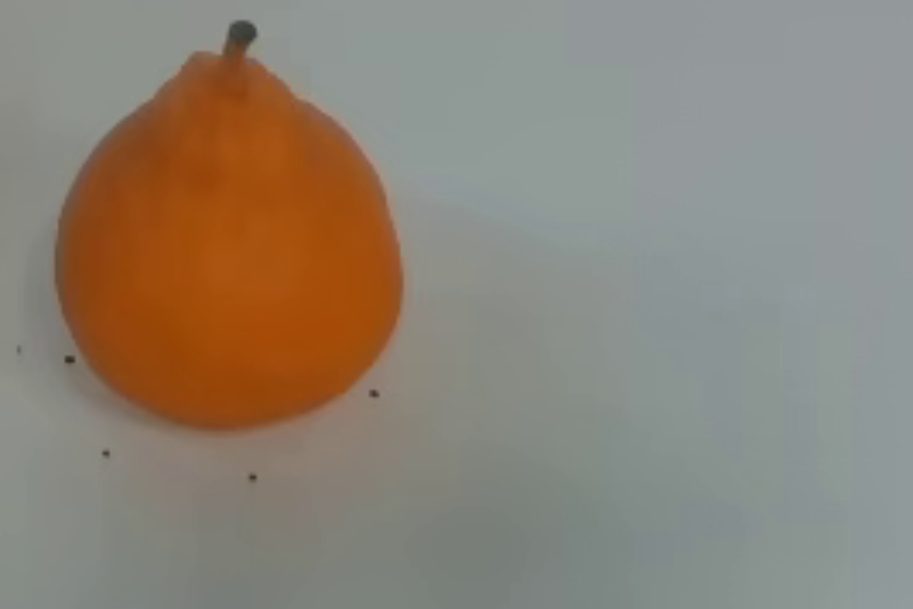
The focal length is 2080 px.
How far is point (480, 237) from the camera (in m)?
0.543
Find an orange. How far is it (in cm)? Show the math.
Position in the image: (227, 244)
Opposite edges: (110, 130), (347, 391)
Size in the image = √((347 − 110)² + (391 − 130)²) = 353 px
True size ≈ 8.2 cm
Distance = focal length × true size / size in the image = 2080 × 8.2 / 353 = 48.3 cm
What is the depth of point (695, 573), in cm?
47.2
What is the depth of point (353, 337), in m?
0.490
